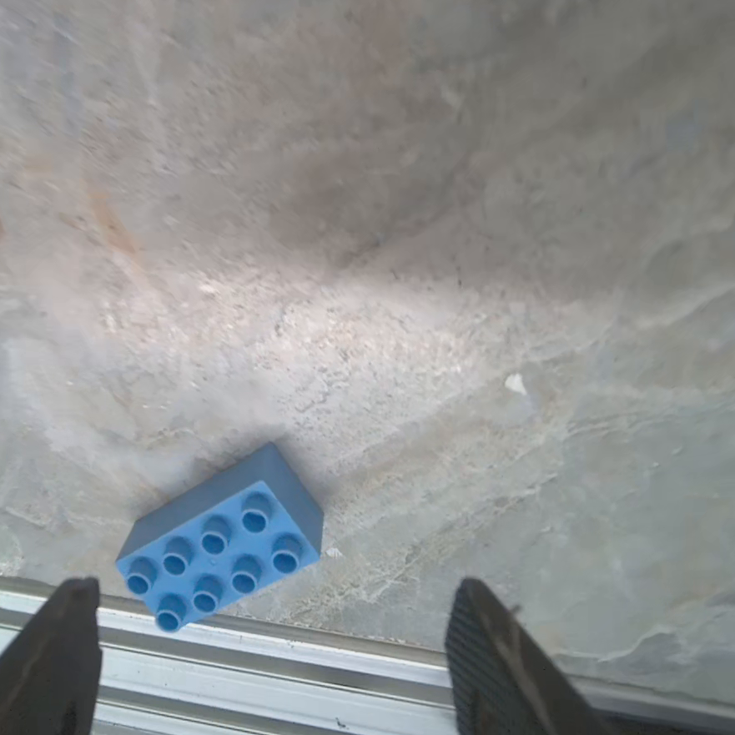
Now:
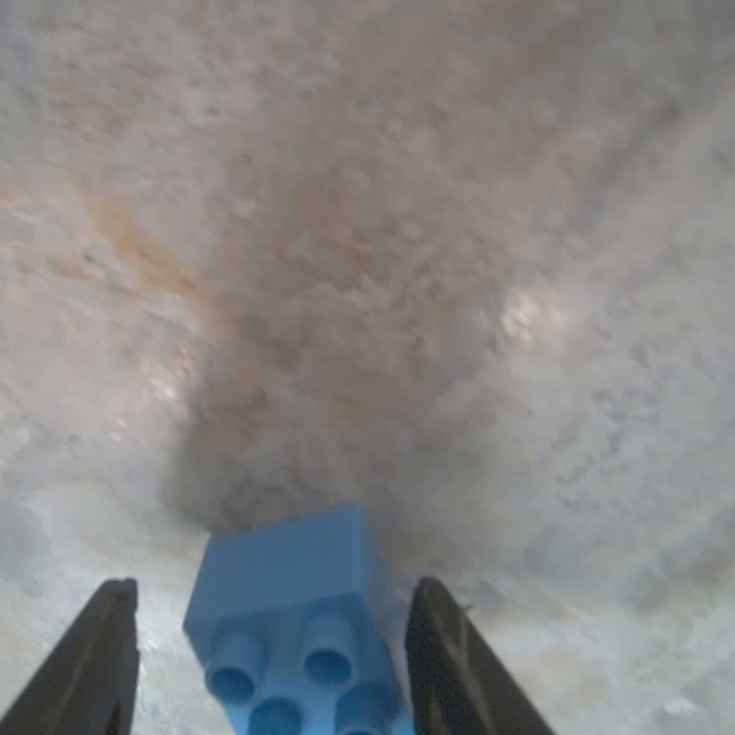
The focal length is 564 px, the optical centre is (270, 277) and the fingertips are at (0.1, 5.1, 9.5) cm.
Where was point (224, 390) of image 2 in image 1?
[136, 312]
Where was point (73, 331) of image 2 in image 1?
[60, 254]
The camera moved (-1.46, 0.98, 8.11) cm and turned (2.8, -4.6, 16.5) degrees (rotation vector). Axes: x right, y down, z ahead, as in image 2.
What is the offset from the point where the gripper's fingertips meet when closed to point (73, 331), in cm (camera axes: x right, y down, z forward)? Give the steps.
In image 1: (60, 254)
Lens distortion: small
With the camera's turn undone = (60, 254) rotated by (-2.8, 4.6, -16.5) degrees = (115, 334)
Parallax in x = 115 − 73 = 42 px
Pixels from centre = 115 − 270 = -155 px
Depth = (focal length × move right − pixels from centre × move ahead) / parallax = (564 × (-1.46) − (-155) × 8.11) / 42 = (-823.44 − (-1257.05)) / 42 = 433.61 / 42 = 10.3 cm
Right of the camera = (x − centre x) × depth / focal length = (73 − 270) × 10.3 / 564 = -3.6 cm
Down from the camera = (y − centre y) × depth / focal length = (331 − 277) × 10.3 / 564 = 1.0 cm
Offset = (right, down, depth) − fingertips = (-3.6, 1.0, 10.3) − (0.1, 5.1, 9.5) = (-3.7, -4.1, 0.8) cm
If I closed now, would that point be between the fingertips? no
